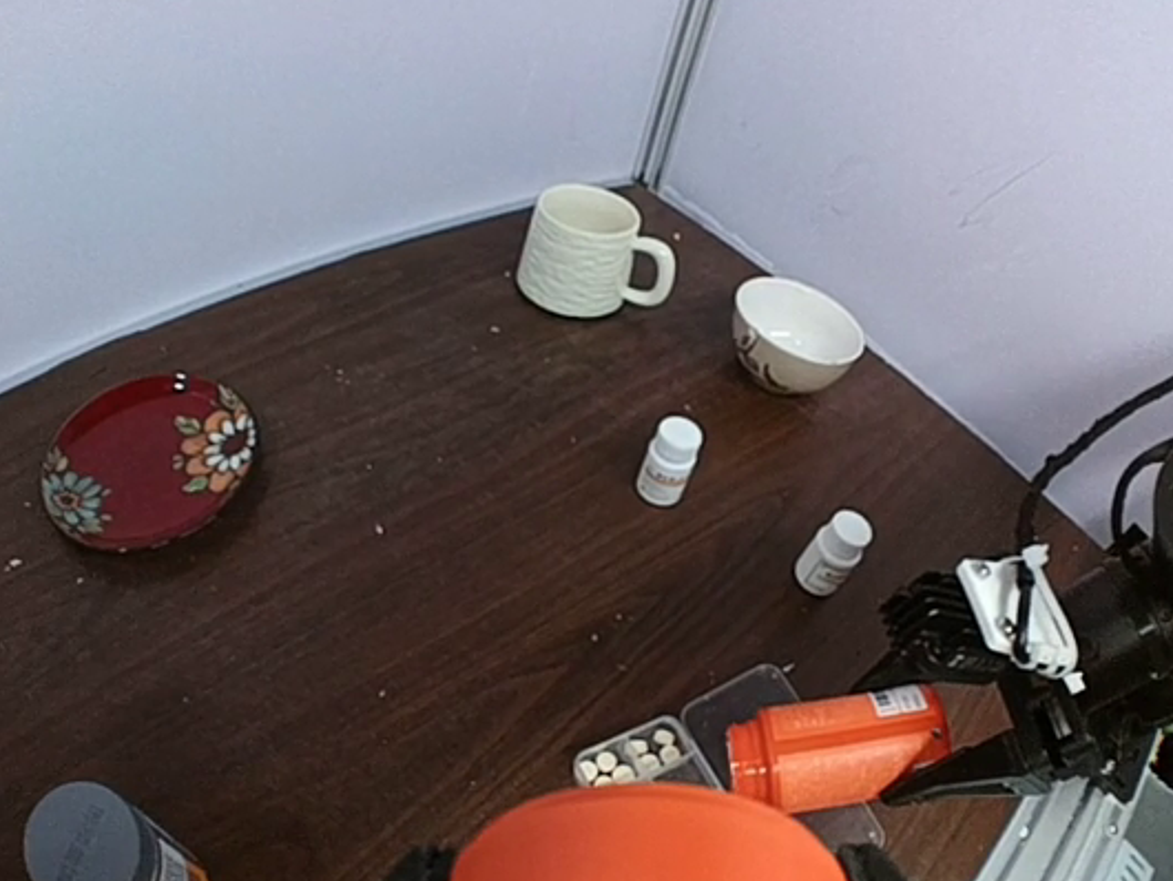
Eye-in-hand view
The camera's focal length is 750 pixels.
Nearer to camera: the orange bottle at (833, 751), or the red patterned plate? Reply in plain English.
It looks like the orange bottle is nearer.
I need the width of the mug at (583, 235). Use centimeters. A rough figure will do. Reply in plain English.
I'd put it at 13cm.
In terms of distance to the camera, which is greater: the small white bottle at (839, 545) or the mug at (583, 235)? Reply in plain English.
The mug is the more distant one.
